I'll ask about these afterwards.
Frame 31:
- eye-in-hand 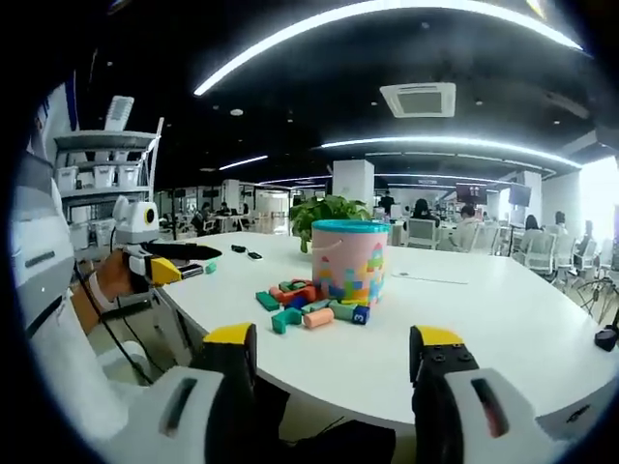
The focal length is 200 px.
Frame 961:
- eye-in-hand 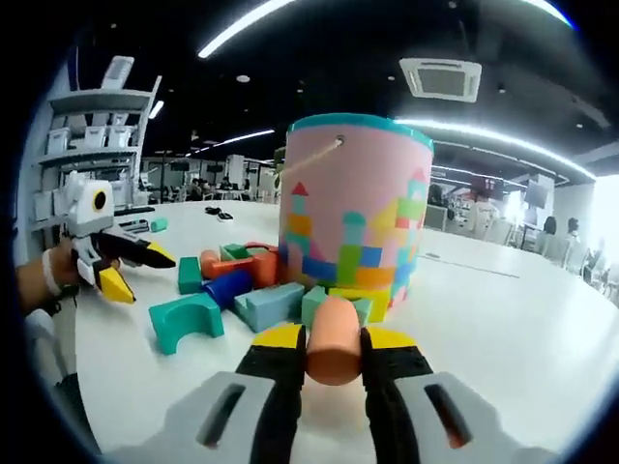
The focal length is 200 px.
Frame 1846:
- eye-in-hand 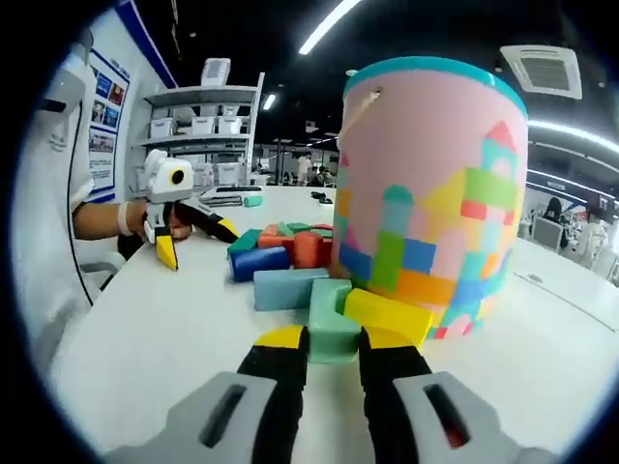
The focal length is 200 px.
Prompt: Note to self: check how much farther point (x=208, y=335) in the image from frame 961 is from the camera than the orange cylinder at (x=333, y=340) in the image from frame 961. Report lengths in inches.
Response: 1.9

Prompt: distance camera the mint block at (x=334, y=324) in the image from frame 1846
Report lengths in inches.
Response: 4.0

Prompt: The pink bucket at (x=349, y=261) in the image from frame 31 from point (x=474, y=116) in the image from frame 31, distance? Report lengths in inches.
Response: 142.1

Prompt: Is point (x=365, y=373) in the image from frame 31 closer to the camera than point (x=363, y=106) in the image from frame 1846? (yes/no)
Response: No.

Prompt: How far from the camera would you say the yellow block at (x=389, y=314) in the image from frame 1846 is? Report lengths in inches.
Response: 4.7

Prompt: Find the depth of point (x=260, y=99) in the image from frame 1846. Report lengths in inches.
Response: 143.4

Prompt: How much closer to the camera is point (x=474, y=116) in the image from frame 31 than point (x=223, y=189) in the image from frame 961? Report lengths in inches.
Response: 122.9

